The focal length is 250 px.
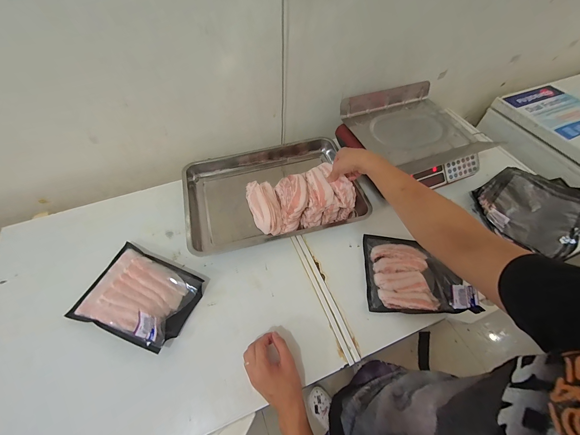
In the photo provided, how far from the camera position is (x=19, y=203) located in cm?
73.8

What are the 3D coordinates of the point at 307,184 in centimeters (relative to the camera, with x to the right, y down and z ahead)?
(4.5, -8.5, 66.4)

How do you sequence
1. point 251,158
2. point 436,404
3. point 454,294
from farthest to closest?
point 251,158 > point 454,294 > point 436,404

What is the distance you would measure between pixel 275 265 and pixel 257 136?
0.472 metres

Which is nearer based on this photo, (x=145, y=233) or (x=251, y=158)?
(x=145, y=233)

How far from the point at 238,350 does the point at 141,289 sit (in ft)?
0.831

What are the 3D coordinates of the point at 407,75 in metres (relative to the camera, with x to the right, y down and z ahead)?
(0.450, -0.544, 0.962)

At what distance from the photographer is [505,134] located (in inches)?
42.44

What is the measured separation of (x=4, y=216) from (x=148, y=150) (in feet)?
1.473

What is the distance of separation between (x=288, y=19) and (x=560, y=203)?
0.901 metres

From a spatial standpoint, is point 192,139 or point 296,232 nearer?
point 296,232

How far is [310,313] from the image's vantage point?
1.880 ft

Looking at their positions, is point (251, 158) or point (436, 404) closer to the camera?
point (436, 404)

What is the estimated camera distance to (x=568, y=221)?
0.670 meters

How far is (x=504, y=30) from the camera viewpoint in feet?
3.054

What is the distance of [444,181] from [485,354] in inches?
46.97

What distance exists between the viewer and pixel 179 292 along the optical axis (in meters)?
0.582

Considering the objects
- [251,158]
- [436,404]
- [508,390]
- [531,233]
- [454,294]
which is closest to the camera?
[508,390]

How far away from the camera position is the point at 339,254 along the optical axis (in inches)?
25.57

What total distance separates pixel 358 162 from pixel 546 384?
1.410ft

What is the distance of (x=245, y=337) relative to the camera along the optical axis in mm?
539

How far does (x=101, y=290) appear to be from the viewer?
21.91 inches

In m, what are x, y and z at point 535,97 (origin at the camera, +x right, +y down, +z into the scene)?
(1.004, -0.489, 1.025)
